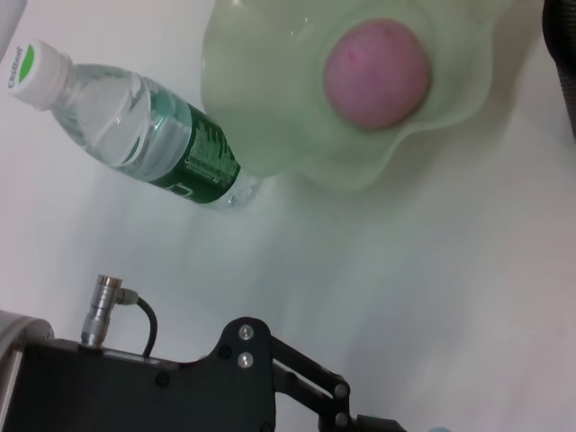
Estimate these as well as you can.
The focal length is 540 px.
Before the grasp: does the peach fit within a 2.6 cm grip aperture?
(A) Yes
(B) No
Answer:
(B) No
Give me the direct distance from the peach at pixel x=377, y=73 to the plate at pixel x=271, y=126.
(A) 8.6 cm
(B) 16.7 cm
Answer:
(A) 8.6 cm
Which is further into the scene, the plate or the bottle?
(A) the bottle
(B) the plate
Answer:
(B) the plate
